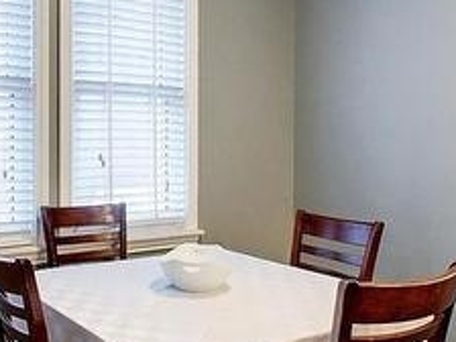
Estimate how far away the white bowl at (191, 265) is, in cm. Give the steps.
Opposite edges: (161, 267), (230, 267)
True size ≈ 22.2 cm
Size in the image = 230 − 161 = 69 px
Focal length ≈ 560 px
Distance = focal length × true size ÷ size in the image = 560 × 22.2 ÷ 69 = 180.2 cm
